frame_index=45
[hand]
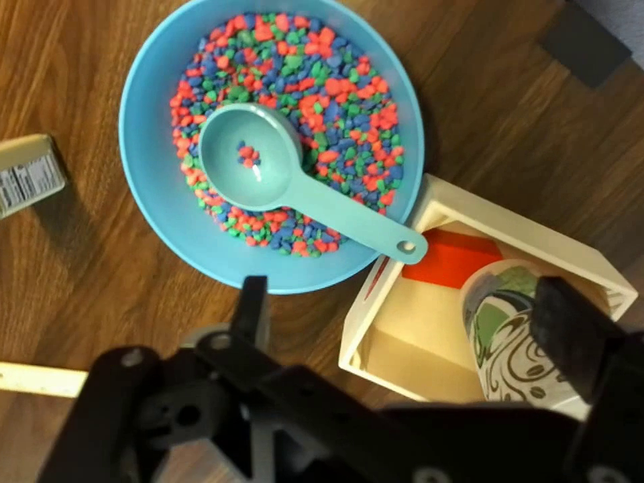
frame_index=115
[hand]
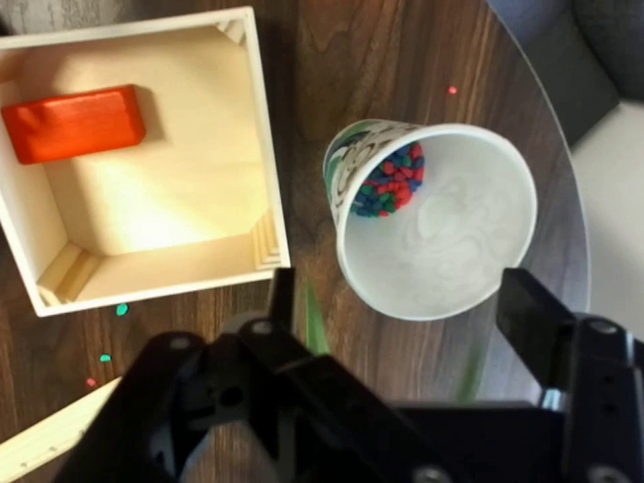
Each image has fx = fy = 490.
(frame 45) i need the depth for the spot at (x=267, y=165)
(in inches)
12.0 inches
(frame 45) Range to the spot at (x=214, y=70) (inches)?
11.4 inches
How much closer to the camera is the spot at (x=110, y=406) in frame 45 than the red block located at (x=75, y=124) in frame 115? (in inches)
6.0 inches
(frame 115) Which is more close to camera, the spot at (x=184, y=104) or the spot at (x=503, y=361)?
The spot at (x=184, y=104)
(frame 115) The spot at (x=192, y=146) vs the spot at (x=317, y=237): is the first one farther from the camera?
No
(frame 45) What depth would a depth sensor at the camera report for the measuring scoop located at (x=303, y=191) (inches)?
10.8 inches
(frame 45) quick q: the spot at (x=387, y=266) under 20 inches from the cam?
Yes
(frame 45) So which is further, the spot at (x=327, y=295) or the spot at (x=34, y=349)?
The spot at (x=34, y=349)
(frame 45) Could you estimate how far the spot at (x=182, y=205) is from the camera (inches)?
12.5 inches
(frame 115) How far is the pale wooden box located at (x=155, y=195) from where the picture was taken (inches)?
11.7 inches
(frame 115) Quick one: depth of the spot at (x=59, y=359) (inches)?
13.0 inches
